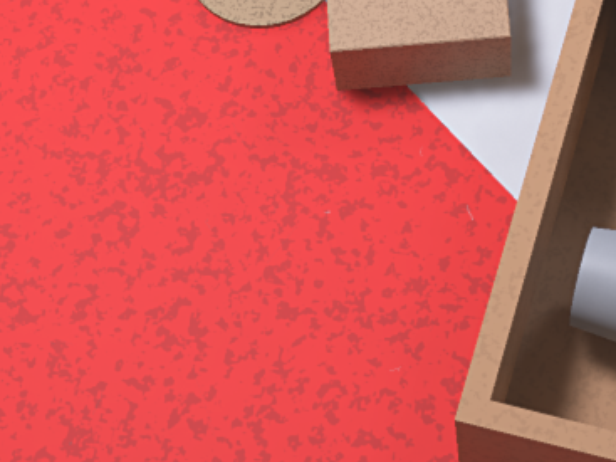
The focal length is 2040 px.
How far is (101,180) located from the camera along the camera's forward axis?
1142 millimetres

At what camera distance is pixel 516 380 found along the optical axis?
1.07 meters

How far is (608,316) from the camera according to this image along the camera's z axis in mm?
1021

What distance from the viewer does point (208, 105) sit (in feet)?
3.79

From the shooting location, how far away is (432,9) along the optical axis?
1113 millimetres

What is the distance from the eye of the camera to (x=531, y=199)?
1.03 meters

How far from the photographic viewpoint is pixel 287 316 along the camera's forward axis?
109.7 centimetres
